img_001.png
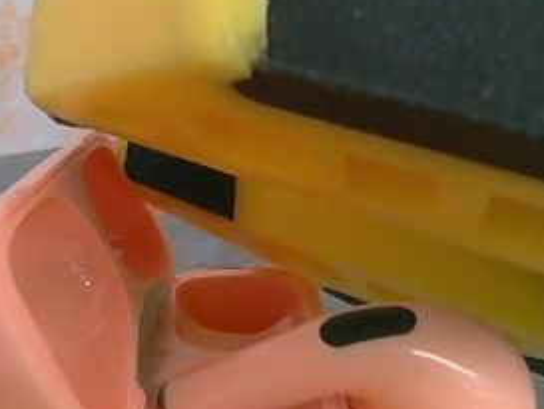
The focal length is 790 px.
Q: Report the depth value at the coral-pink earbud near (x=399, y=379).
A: 6.5 cm
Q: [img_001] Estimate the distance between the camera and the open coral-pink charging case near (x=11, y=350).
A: 5.0 cm
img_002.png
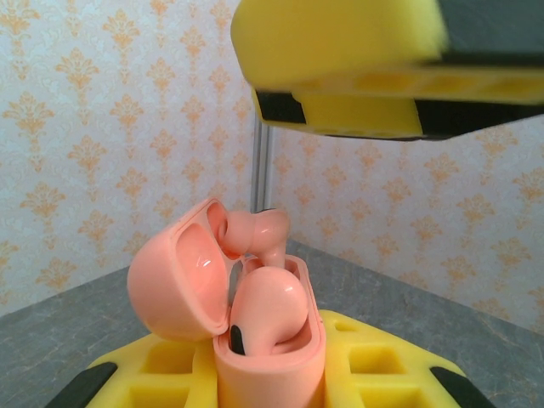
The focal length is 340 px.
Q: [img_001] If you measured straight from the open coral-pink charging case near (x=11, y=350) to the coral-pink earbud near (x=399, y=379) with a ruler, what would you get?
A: 3.1 cm
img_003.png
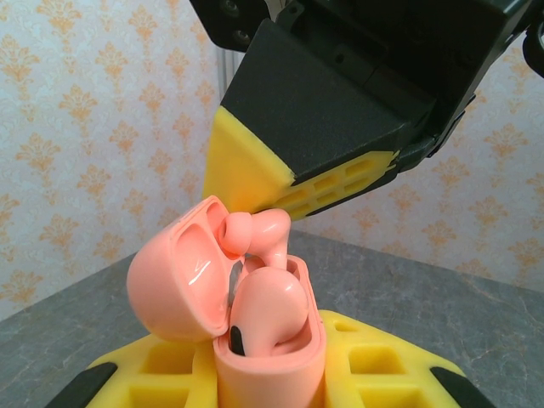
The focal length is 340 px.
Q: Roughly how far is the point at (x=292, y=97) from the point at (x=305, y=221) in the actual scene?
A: 70.4 cm
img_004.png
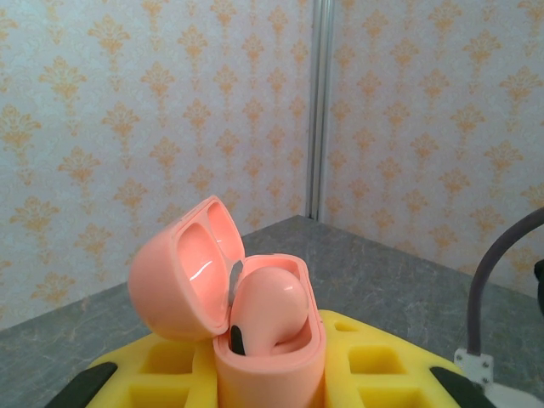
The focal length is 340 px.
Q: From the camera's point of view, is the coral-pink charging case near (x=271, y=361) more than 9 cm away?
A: no
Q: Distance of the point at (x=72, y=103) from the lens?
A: 48.0 cm
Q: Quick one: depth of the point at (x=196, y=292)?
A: 6.6 cm
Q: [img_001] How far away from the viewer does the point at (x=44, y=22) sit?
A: 7.7 cm
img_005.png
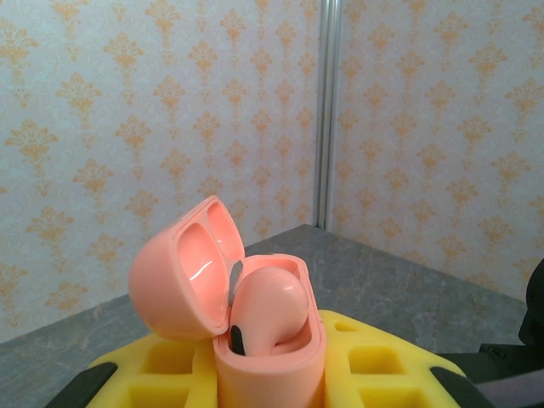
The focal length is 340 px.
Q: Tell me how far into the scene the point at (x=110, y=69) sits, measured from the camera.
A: 50.4 cm
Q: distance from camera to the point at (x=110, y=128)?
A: 52.3 cm
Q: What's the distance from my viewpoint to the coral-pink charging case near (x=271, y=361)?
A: 6.2 cm
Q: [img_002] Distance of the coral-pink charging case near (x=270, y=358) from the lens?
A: 6.3 cm
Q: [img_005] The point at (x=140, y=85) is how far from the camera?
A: 54.0 cm
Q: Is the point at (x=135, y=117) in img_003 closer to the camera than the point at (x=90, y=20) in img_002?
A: no
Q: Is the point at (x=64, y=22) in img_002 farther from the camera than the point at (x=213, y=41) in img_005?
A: no
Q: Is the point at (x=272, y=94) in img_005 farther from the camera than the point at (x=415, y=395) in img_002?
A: yes
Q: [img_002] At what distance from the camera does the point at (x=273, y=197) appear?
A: 87.5 cm
